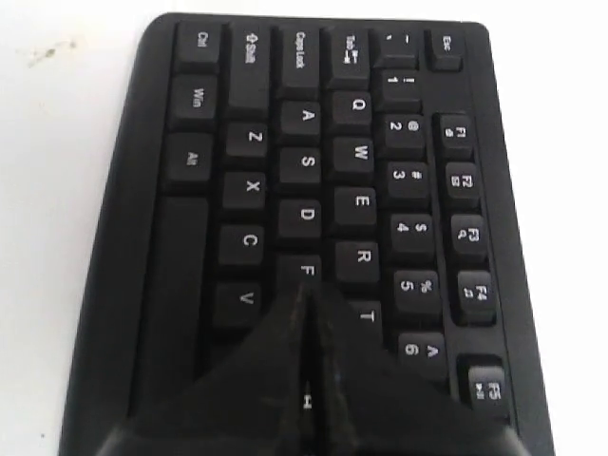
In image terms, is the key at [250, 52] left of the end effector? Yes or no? yes
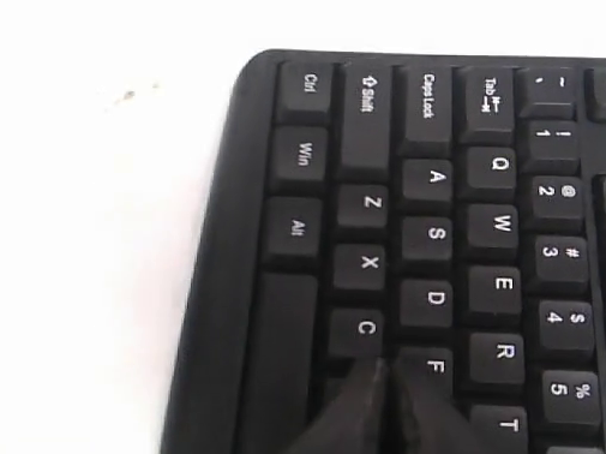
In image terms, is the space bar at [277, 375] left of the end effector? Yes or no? yes
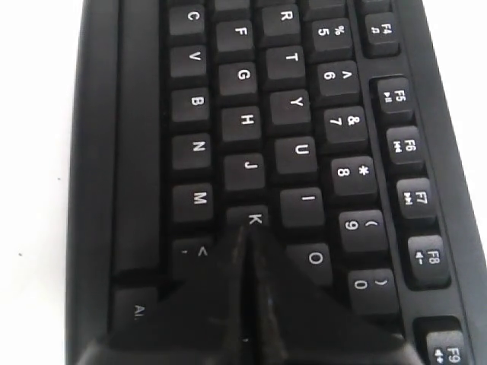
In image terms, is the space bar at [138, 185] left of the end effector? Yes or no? yes
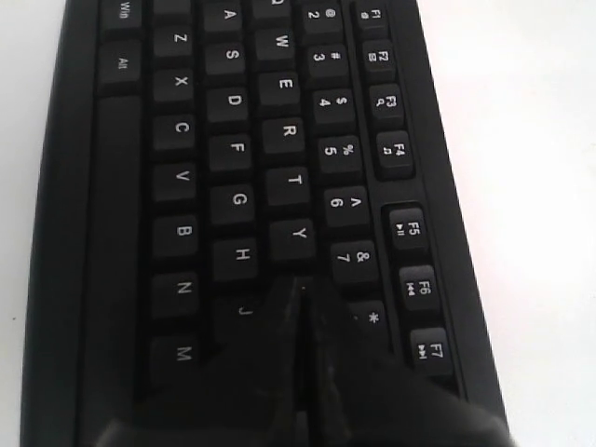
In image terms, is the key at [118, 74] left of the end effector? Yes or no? yes
